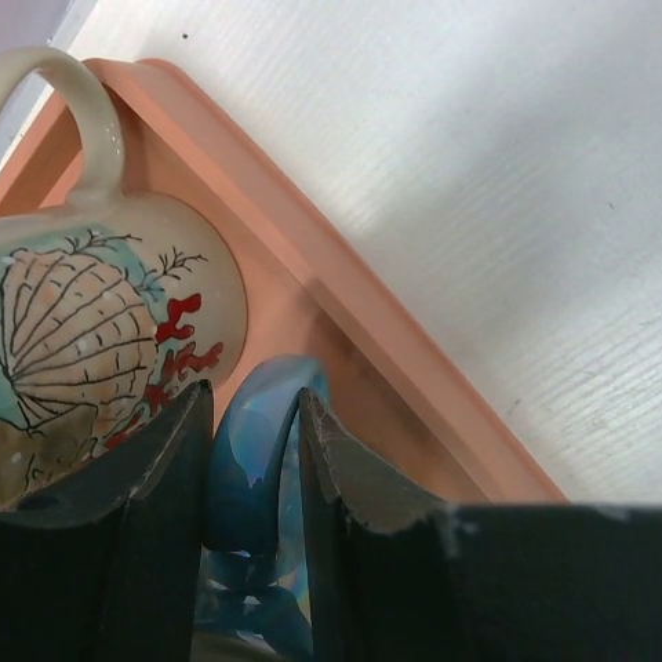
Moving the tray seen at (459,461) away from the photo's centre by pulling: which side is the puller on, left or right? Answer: right
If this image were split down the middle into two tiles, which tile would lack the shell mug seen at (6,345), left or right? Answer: right
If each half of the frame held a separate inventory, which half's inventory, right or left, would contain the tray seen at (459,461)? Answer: right
